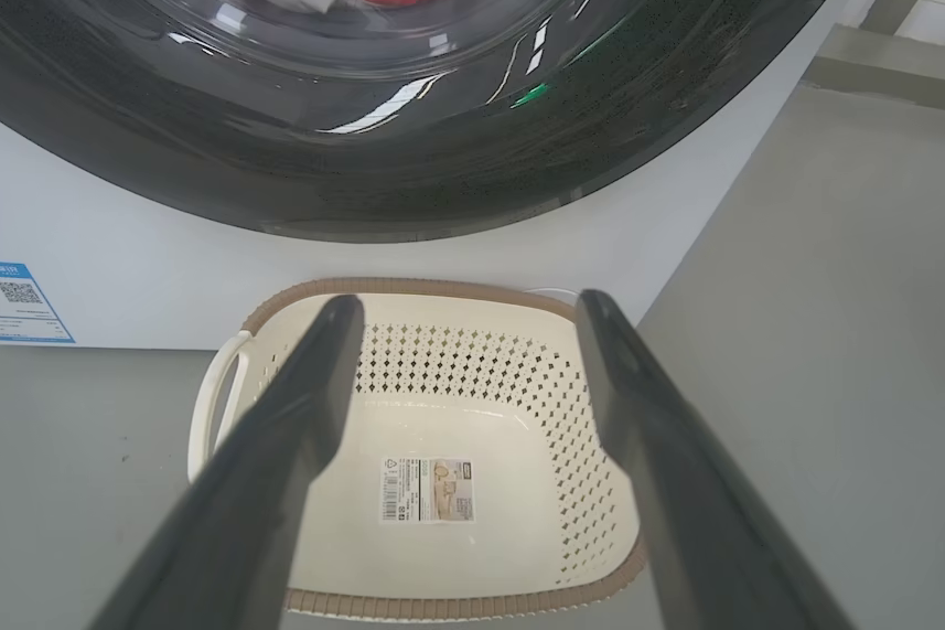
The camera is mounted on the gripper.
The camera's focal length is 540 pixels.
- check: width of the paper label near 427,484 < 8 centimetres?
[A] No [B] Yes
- B
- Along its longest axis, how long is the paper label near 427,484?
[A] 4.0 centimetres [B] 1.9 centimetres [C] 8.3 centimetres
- C
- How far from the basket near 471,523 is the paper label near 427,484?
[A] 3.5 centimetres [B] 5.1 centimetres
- B
